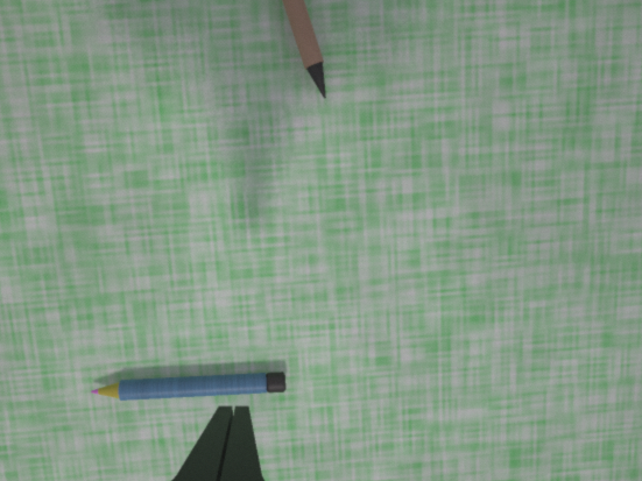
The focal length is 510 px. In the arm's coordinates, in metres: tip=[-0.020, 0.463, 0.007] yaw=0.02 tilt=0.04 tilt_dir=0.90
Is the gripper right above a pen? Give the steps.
Pen: pixel (195, 386)
Where the gripper would land: (239, 345)
Gap right in the image ≈ -0.021 m
Gap up in the image ≈ -0.019 m
Image right, in the arm's axes = (cos(yaw), sin(yaw)) = (cos(0.02), sin(0.02)) = (1.000, 0.020)
Image up, in the arm's axes = (-sin(yaw), cos(yaw)) = (-0.020, 1.000)
Move = gap right × image right + gap up × image up = -0.021 × (1.000, 0.020) + (-0.019) × (-0.020, 1.000) = (-0.021, -0.019) m
Target = tip + move = (-0.020, 0.463) + (-0.021, -0.019) = (-0.041, 0.444) m
Length of the move = √((-0.021)² + (-0.019)²) = 0.028 m
Lined up (within 0.02 m)? 0.028 ≥ 0.02, so no
